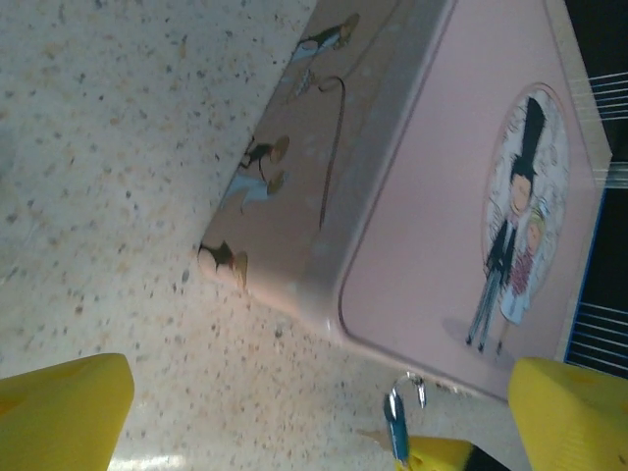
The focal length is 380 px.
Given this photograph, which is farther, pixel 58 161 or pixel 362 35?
pixel 362 35

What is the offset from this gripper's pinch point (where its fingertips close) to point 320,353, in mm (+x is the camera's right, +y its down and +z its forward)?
(3, 37, 136)

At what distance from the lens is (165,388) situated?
165mm

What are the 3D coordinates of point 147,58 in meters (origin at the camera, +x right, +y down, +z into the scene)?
(-0.063, -0.067, 0.143)

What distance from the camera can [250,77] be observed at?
0.569 feet

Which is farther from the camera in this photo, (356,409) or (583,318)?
(583,318)

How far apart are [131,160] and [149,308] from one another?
6.0 centimetres

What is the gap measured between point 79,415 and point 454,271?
12.7 cm

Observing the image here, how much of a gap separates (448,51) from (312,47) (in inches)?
2.78

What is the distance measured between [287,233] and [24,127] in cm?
9.1

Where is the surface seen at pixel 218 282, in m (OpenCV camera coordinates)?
(-0.044, 0.022, 0.176)

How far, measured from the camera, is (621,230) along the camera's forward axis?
70.1cm

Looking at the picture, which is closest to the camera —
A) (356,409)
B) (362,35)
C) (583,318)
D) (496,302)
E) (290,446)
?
(362,35)

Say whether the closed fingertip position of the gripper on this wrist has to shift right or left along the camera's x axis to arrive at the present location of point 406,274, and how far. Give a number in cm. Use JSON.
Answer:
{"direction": "right", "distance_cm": 2.9}

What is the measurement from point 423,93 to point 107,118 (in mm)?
111

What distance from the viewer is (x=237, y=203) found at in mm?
159

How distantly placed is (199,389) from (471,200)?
146 mm

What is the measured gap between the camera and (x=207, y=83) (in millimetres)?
160

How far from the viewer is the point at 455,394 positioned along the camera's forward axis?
0.367 metres

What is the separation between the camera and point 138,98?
0.143 meters

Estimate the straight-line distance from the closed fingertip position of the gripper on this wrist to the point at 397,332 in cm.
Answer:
4.3

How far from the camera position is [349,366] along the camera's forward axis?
250mm

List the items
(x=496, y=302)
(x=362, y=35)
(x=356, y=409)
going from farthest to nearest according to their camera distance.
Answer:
(x=356, y=409) → (x=496, y=302) → (x=362, y=35)

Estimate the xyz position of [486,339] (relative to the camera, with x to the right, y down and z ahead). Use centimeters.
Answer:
(8.1, 4.9, 17.8)

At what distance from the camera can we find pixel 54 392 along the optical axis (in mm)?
70

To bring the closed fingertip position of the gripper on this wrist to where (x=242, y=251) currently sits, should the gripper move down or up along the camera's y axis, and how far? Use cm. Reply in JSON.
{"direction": "up", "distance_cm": 2.8}

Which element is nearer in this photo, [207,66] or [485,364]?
[207,66]
